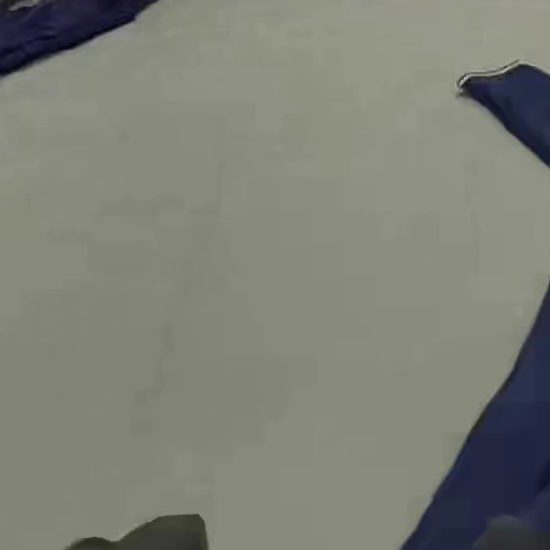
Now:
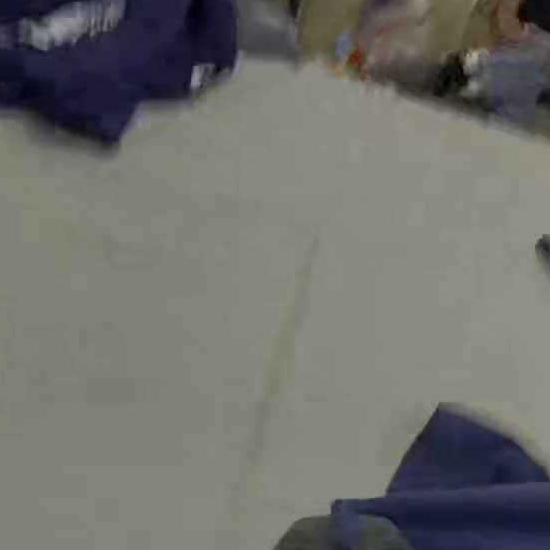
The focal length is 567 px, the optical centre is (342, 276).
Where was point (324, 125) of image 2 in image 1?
[270, 23]
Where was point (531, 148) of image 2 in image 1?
out of view
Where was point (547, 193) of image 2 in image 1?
[527, 34]
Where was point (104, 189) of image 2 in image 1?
[32, 148]
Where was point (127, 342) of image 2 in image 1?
[45, 293]
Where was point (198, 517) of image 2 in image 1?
[109, 467]
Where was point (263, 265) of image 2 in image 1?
[192, 176]
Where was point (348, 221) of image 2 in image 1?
[291, 108]
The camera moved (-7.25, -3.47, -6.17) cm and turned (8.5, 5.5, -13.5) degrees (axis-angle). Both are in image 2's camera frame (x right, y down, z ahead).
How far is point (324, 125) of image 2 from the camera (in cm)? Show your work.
Same point in image 1: (270, 23)
Lens distortion: too large to triangulate
Estimated depth: about 82.9 cm
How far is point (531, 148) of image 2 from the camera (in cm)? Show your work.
Same point in image 1: out of view, so can't triangulate
Estimated depth: about 100.5 cm
